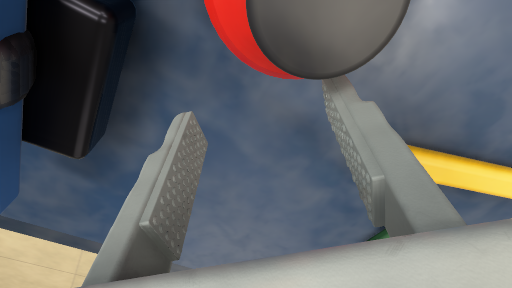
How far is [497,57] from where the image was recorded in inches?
8.96

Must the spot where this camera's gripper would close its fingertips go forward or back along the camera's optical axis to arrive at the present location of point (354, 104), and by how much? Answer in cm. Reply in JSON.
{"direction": "back", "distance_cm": 4.6}

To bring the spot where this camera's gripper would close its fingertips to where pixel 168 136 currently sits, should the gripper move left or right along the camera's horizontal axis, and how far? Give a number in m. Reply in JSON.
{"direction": "left", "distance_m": 0.042}

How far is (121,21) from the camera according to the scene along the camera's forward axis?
0.179 metres

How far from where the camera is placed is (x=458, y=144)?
0.924 feet

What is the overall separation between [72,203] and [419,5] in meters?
0.420

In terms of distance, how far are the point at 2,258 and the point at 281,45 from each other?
281.6cm

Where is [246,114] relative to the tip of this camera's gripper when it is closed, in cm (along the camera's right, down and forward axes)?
(-1.1, -0.8, 11.7)

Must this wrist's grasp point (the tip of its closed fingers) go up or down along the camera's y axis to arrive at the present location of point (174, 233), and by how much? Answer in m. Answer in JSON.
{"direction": "down", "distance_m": 0.052}

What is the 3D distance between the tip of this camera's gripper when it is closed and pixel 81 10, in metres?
0.124

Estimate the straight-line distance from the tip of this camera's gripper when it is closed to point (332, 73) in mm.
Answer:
55

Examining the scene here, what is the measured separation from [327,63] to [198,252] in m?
0.380

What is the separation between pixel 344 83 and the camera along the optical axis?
0.115 metres

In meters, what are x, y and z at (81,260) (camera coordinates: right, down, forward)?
(-1.294, 0.864, 2.004)

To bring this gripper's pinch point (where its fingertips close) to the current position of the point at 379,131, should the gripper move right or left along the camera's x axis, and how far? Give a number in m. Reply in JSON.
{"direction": "right", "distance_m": 0.036}

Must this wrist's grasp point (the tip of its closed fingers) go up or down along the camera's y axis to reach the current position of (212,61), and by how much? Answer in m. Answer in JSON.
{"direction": "up", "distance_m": 0.050}

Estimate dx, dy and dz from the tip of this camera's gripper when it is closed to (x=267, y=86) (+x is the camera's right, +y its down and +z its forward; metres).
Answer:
(0.008, -0.032, 0.100)

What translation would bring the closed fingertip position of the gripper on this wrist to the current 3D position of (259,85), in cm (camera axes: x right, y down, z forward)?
(0.1, -3.3, 9.9)

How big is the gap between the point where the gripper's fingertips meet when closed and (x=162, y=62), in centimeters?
13.0

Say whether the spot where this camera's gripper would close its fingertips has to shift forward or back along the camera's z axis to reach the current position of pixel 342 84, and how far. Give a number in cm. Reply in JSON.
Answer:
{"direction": "back", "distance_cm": 3.1}
